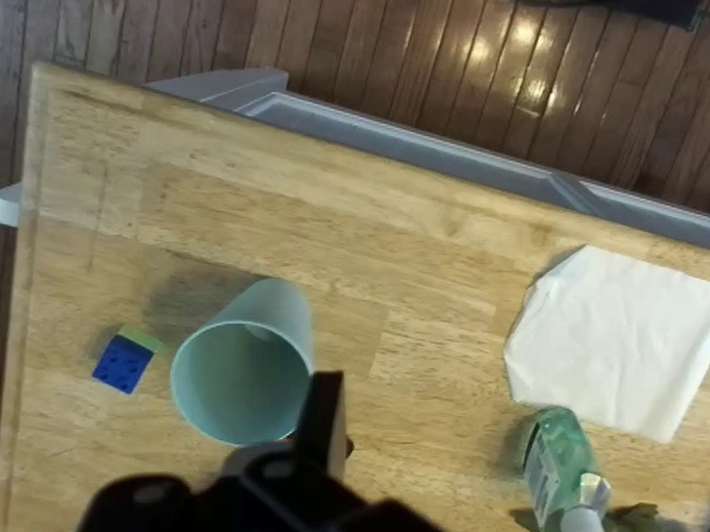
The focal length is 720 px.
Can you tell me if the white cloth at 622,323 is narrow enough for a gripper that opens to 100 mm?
No

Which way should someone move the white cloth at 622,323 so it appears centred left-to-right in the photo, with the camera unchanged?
Left

